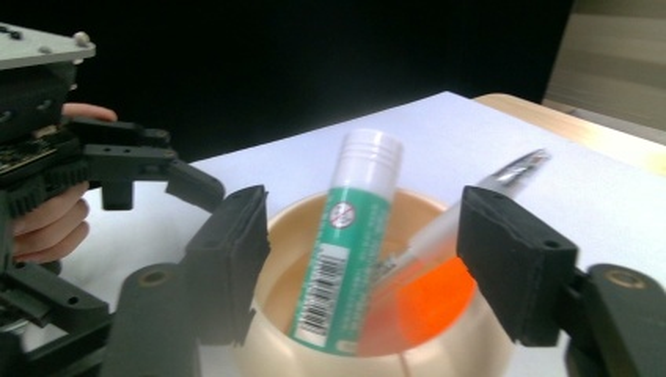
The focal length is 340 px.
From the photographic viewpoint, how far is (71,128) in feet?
0.653

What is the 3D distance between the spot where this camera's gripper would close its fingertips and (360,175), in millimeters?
21

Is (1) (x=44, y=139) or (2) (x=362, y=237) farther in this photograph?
(1) (x=44, y=139)

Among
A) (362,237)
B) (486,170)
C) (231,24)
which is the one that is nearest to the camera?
(362,237)

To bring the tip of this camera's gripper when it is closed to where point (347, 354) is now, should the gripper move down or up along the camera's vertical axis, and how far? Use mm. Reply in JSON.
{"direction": "down", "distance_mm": 48}

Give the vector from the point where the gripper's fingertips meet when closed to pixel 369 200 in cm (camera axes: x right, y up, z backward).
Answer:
(0.5, 0.2, -1.4)

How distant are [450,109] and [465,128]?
0.062 meters

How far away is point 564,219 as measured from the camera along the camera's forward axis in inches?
10.30

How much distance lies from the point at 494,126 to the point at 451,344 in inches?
14.44

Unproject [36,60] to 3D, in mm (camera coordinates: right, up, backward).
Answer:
(-138, 59, -158)

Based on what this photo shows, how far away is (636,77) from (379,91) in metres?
0.988

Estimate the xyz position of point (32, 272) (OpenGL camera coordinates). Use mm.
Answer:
(-119, -34, -134)

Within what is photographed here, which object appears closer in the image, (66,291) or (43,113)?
(66,291)

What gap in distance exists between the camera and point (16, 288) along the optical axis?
0.132m

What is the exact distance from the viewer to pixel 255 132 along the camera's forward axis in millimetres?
754

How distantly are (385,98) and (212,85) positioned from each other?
0.417 m

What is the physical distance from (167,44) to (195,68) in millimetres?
59

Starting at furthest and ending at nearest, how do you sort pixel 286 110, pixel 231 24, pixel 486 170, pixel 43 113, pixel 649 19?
pixel 649 19 → pixel 286 110 → pixel 231 24 → pixel 486 170 → pixel 43 113

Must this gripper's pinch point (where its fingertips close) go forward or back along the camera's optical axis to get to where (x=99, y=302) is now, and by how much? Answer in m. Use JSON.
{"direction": "forward", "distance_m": 0.021}

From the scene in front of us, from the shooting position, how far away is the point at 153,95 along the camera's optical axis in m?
0.632

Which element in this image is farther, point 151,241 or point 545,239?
point 151,241

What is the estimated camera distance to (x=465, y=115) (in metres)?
0.435

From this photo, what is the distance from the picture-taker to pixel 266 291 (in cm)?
14.8

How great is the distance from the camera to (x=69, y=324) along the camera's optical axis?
12.9 centimetres

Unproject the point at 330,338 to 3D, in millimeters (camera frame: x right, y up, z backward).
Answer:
(-1, -49, -111)

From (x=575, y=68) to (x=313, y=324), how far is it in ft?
5.293

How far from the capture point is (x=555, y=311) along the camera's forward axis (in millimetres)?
66
